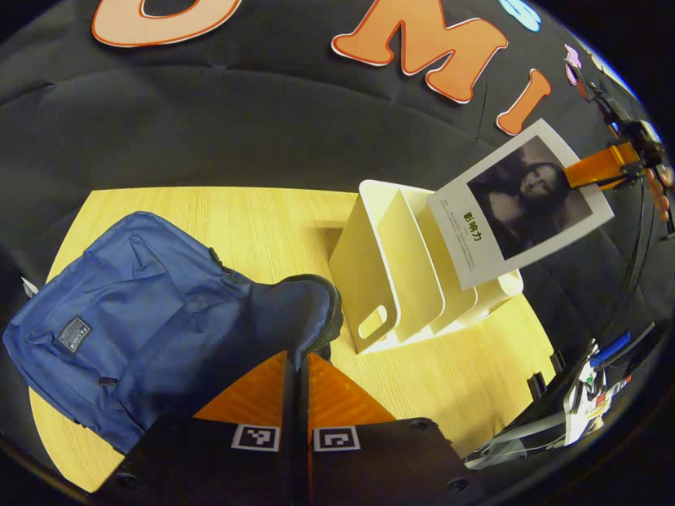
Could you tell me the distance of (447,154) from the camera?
63.7 centimetres

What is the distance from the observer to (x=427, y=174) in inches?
27.71

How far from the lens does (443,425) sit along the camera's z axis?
33.3cm

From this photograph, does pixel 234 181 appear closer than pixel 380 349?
No

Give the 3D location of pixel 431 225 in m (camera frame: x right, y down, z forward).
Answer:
(0.168, -0.054, 0.440)

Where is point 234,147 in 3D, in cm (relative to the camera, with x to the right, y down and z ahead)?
(-20.1, -24.7, 46.0)

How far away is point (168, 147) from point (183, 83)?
0.531ft

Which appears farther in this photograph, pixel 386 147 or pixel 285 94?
pixel 386 147

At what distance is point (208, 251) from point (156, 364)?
0.18m

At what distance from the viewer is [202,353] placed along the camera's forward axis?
234 mm

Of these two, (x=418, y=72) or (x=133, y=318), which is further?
(x=418, y=72)

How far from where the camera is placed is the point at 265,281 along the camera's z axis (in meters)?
0.43

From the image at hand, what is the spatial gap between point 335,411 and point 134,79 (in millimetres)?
542

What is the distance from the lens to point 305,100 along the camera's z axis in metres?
0.40

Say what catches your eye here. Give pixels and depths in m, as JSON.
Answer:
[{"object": "desk", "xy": [260, 222], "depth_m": 0.527}, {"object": "bag", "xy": [154, 319], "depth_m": 0.231}]

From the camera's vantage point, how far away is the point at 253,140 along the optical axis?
460 mm

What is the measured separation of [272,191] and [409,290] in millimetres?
414

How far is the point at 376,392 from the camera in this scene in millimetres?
342
